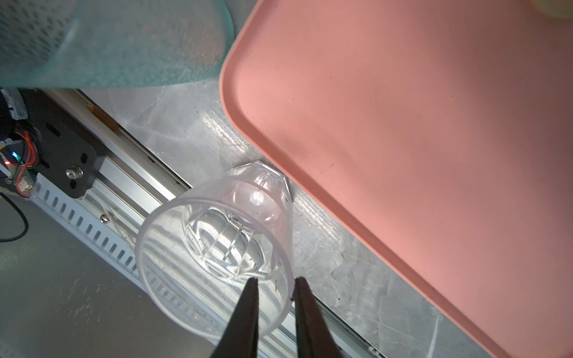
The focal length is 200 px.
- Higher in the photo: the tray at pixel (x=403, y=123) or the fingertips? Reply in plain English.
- The tray at pixel (x=403, y=123) is higher in the photo.
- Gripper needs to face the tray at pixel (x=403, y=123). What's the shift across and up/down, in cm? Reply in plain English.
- Needs 8.7 cm right and 5.4 cm up to point at the tray at pixel (x=403, y=123).
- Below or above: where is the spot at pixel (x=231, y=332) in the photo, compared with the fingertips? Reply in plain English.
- In the photo, the spot at pixel (x=231, y=332) is below the fingertips.
